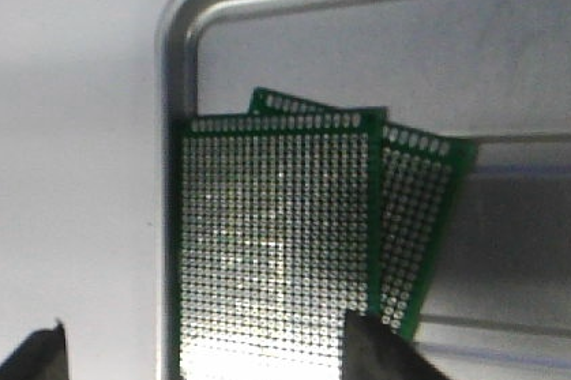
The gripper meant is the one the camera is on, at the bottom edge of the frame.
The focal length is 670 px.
What planar move lines the claw up with the metal tray @ (487, 34), no forward motion? I need it in centimetres.
6.7 centimetres to the right, then 4.9 centimetres up
How far away along the pointing direction is the metal tray @ (487, 34) from the gripper fingertips? I need it in centimetres.
around 6.5 centimetres
